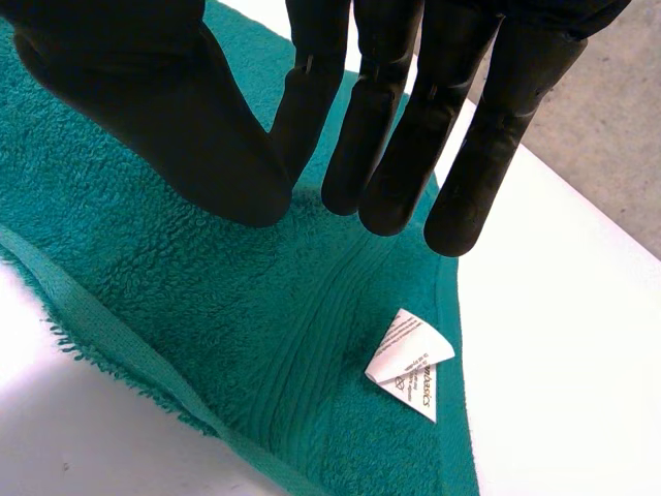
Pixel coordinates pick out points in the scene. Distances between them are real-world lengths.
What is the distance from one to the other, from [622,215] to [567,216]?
143mm

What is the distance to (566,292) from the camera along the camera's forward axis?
0.366m

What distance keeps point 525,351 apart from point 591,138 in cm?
40.1

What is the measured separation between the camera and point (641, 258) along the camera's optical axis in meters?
0.510

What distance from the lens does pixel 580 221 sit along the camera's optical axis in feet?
1.611

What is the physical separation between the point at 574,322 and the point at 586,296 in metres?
0.052

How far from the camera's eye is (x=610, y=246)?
48.7 centimetres

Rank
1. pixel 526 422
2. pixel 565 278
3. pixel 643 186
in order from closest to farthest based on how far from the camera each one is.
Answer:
pixel 526 422 < pixel 565 278 < pixel 643 186

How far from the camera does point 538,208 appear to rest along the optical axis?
1.504ft

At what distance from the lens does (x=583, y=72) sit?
528 millimetres

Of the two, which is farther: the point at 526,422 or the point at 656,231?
the point at 656,231

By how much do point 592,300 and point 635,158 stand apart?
0.887 feet

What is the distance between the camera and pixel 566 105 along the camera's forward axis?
1.809ft

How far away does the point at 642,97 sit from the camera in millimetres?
503

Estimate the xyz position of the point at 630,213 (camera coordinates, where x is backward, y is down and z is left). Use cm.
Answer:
(-55.0, -4.3, -41.5)

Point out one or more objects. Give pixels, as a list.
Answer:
- white care label [409,362]
- towel [208,310]

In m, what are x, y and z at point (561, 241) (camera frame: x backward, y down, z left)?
(-0.431, -0.004, -0.250)
